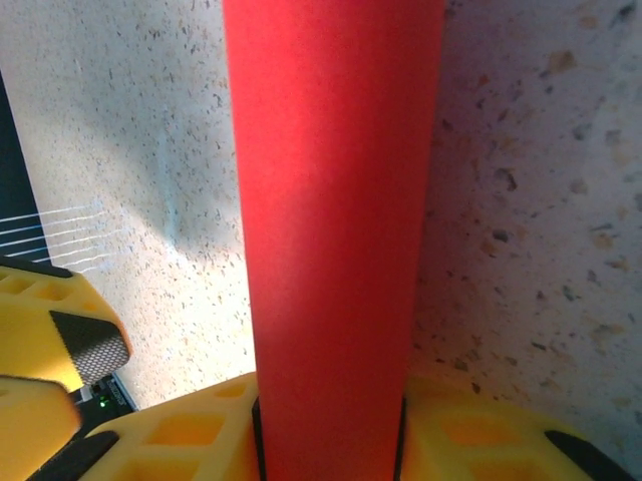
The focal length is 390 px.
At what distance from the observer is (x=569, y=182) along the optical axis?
6.2 centimetres

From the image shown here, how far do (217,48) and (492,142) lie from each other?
96 millimetres

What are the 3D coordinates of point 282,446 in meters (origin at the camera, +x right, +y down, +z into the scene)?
(-0.007, 0.037, 0.072)

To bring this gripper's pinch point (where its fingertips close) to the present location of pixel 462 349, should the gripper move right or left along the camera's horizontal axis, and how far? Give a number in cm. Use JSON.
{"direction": "right", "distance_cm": 2.9}

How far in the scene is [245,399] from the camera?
0.074m

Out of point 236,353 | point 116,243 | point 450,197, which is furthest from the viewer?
point 116,243

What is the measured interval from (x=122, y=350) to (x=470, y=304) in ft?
0.351

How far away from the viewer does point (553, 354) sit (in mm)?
71

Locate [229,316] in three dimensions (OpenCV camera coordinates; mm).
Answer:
(-40, 31, 169)

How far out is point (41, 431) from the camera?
9.2 cm

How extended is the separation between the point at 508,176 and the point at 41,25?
1.117 ft

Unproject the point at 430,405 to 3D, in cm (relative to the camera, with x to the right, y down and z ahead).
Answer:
(2.0, 2.9, 7.1)

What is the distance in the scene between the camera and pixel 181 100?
0.497 ft

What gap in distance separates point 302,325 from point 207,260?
12.2 cm

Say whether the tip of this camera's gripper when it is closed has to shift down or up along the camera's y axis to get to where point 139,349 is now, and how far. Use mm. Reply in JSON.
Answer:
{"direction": "down", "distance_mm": 47}

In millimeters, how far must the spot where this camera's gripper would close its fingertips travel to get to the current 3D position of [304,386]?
32

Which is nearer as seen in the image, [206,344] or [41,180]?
[206,344]

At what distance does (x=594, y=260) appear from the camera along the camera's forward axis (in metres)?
0.063

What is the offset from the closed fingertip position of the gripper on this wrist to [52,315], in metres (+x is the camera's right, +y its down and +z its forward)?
(-0.085, -0.013, 0.027)

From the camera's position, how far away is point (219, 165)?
5.60 inches

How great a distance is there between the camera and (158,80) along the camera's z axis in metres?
0.161

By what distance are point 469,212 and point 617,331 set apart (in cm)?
3.1

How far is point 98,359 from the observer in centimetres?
12.6

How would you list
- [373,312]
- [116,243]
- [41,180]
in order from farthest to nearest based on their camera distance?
[41,180]
[116,243]
[373,312]

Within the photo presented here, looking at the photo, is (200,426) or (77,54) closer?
(200,426)

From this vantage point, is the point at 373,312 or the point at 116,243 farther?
the point at 116,243
